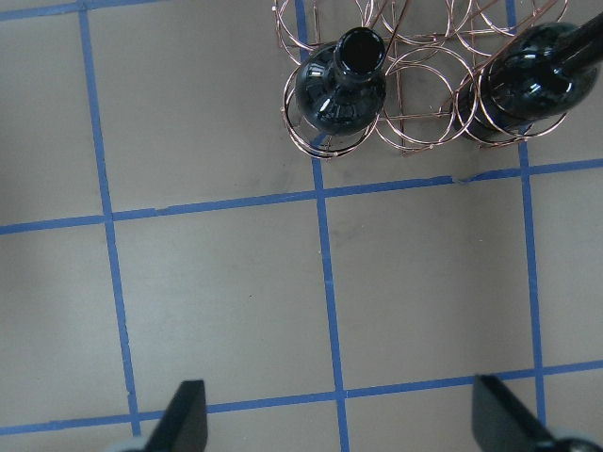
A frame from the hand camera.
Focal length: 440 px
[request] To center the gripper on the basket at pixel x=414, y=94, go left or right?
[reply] right
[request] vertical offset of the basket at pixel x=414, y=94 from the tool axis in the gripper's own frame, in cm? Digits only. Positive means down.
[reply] -16.9
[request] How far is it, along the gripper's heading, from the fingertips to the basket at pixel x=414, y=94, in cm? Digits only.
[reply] 35.8
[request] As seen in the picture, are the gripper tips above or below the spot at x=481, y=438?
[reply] above
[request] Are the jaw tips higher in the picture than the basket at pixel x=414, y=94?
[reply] no
